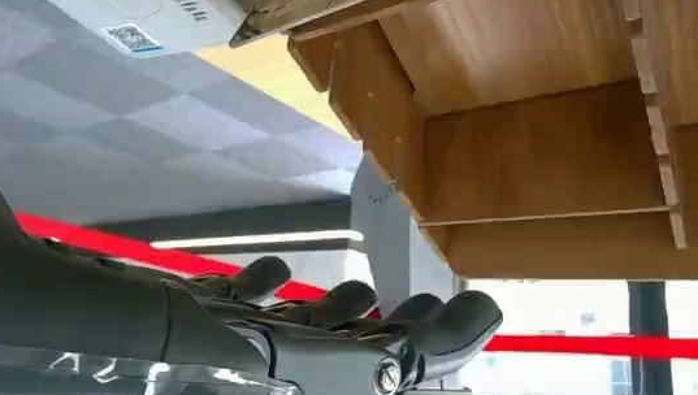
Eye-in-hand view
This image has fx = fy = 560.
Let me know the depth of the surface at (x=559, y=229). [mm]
236 mm
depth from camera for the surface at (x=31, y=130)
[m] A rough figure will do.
2.86 m
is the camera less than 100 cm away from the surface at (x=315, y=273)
no
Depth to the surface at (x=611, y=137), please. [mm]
211 mm
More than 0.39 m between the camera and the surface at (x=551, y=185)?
no
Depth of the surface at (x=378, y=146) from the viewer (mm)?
226 mm
